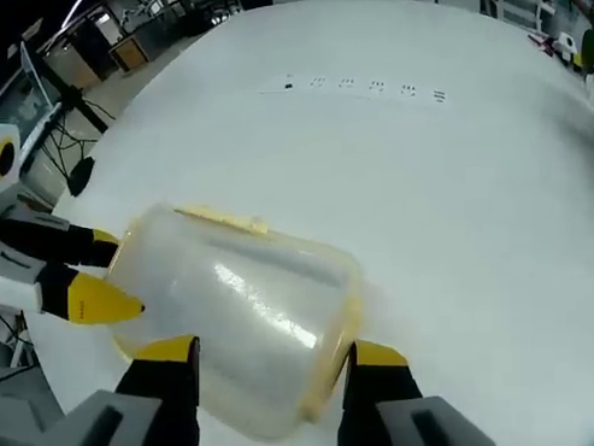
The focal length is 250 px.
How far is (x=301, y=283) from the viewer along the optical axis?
198 millimetres

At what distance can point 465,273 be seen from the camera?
0.167 metres

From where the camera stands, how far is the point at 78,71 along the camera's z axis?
278.0cm

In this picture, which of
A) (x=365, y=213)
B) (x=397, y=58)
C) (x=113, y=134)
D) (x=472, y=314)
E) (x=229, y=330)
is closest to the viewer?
(x=472, y=314)

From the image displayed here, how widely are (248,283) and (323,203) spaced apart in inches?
3.82

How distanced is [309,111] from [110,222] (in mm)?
323

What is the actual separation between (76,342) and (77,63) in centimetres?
538.3

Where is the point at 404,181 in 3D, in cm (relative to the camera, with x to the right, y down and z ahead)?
(9.9, -3.7, 21.7)

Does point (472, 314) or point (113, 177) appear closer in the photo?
point (472, 314)

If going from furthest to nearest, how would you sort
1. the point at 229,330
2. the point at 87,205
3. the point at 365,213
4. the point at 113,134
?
the point at 113,134
the point at 87,205
the point at 365,213
the point at 229,330

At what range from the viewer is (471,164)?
0.205 metres

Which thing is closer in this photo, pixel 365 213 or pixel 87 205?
pixel 365 213

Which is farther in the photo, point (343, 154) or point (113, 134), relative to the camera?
point (113, 134)

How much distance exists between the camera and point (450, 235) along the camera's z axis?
18.4cm

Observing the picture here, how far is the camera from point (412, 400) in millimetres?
57

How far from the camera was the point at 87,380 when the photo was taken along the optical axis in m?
0.190

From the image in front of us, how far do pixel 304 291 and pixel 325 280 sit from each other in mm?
19

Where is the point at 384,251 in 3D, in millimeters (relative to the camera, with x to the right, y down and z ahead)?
(71, 23, 194)

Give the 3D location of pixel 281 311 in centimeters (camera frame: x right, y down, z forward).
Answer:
(-1.1, 7.0, 19.2)

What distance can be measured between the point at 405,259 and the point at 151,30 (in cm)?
467.5

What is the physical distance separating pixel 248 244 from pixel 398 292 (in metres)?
0.134

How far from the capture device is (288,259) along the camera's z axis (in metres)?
0.210

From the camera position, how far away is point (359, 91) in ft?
0.952
